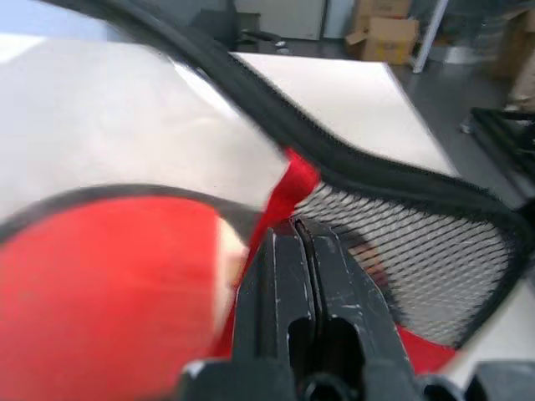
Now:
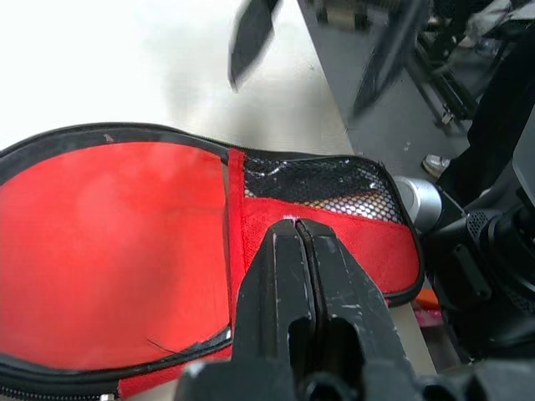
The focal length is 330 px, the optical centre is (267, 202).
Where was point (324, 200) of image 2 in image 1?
out of view
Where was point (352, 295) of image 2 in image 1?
on the gripper
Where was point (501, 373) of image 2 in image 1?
on the gripper
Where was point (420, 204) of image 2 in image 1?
out of view
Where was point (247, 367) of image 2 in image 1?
on the gripper
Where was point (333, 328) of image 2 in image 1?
on the gripper
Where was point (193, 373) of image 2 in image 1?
on the gripper
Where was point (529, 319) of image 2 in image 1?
out of view
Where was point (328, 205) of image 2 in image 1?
out of view
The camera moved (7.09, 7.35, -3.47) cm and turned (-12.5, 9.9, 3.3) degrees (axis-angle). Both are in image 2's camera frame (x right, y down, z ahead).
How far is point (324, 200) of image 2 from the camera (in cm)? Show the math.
Same point in image 1: out of view, so can't triangulate
Estimated depth ≈ 19.9 cm
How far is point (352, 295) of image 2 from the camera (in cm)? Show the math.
Same point in image 1: it moves with the camera, so can't triangulate
Estimated depth ≈ 6.4 cm
